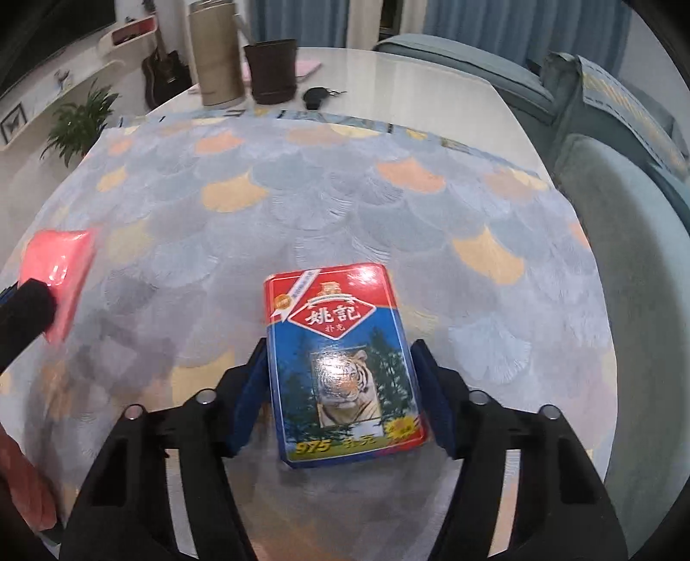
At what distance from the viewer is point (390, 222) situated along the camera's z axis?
0.171 meters

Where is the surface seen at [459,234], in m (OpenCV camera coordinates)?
(0.078, -0.031, 0.169)

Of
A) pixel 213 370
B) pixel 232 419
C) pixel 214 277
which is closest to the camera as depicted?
pixel 232 419

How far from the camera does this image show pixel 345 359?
0.102 metres

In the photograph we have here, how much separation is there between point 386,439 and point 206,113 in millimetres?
412

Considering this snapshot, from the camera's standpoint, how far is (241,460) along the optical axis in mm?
93

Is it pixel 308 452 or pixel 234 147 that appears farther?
pixel 234 147

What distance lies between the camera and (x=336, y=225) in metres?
0.167

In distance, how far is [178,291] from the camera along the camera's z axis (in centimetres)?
13.6

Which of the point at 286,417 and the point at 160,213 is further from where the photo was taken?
the point at 160,213

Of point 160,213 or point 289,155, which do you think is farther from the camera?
point 289,155

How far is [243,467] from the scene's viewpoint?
3.58 inches

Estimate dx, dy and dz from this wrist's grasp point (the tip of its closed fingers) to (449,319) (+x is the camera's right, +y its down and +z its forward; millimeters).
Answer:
(55, -15, 6)

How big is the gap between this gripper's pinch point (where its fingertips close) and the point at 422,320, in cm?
4.2

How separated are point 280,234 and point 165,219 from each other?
0.101 meters

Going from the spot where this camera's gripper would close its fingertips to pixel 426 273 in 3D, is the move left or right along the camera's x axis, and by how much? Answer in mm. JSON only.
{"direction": "right", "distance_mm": 46}

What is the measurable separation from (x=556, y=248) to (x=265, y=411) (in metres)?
0.236

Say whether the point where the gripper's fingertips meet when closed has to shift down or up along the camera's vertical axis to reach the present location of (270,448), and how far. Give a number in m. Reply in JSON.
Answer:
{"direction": "down", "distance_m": 0.038}

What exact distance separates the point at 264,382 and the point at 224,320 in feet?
0.159

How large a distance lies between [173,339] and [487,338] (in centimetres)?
17.2

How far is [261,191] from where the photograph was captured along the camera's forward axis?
0.184 meters

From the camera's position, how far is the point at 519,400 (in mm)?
109

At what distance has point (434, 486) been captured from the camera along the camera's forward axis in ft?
0.290

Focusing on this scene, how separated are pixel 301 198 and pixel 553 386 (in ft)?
0.679

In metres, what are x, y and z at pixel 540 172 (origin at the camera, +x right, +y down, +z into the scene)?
(0.240, -0.132, 0.242)

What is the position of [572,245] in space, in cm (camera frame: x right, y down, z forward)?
(20.3, -3.0, 17.0)

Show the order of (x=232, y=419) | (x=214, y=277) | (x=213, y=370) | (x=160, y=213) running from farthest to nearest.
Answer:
(x=160, y=213), (x=214, y=277), (x=213, y=370), (x=232, y=419)
